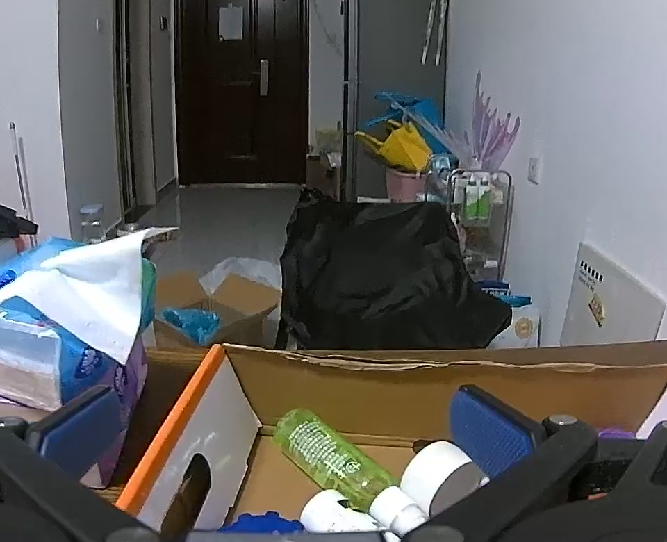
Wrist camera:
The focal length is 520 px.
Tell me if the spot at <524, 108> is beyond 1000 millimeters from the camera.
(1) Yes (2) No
1
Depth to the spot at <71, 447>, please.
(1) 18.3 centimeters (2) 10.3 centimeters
2
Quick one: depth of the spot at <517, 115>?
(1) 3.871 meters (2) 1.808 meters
2
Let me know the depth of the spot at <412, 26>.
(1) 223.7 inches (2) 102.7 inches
2
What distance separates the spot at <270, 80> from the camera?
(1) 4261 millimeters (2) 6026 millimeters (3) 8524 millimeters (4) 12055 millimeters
1
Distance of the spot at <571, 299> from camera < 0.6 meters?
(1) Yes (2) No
2
